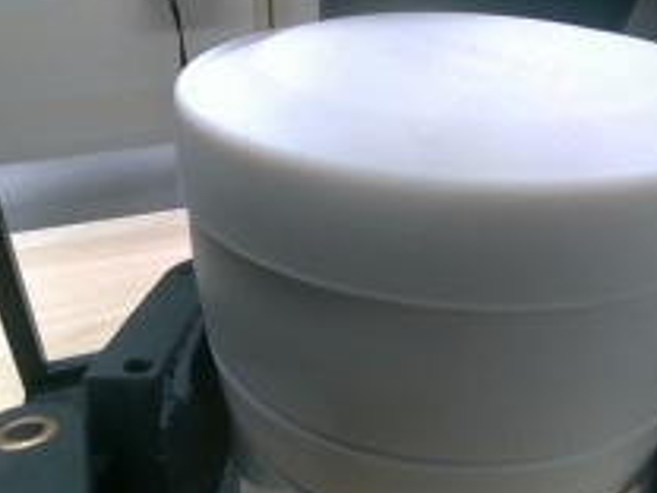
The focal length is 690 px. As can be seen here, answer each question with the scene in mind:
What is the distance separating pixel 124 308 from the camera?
415 millimetres

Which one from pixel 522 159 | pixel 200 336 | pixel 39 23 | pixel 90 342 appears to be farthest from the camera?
pixel 39 23

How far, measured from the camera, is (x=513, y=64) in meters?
0.08

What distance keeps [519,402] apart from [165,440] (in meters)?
0.04

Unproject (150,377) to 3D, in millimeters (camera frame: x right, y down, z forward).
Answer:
(-19, 14, 73)

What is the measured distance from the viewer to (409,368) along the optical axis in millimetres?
61

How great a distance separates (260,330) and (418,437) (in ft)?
0.06

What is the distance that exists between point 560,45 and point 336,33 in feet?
0.09

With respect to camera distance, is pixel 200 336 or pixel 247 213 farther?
pixel 200 336

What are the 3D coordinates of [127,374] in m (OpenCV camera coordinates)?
(-0.021, 0.014, 0.075)

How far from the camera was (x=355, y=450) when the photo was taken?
6.8 cm

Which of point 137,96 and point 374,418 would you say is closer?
point 374,418

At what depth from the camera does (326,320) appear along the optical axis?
6.1cm

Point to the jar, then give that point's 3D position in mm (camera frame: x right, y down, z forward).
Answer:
(469,270), at (11, 2, 55)

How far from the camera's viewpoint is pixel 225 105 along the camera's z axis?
6.6 cm

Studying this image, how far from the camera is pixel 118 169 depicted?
1.62 meters

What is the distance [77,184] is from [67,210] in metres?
0.12

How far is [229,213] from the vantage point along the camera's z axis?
63 mm
